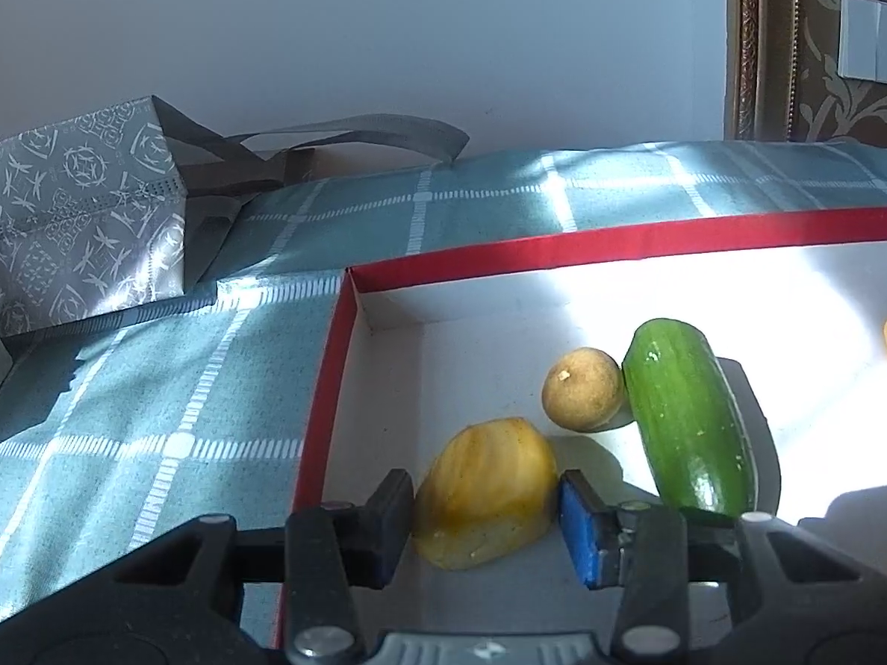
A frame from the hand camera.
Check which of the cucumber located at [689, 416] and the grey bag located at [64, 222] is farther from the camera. the grey bag
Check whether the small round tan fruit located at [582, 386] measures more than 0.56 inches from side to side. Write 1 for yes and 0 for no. 1
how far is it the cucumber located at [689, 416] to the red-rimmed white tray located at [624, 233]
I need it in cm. 11.2 centimeters
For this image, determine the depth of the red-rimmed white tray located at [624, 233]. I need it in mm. 241 millimeters
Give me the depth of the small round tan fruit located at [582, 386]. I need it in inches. 7.0 inches
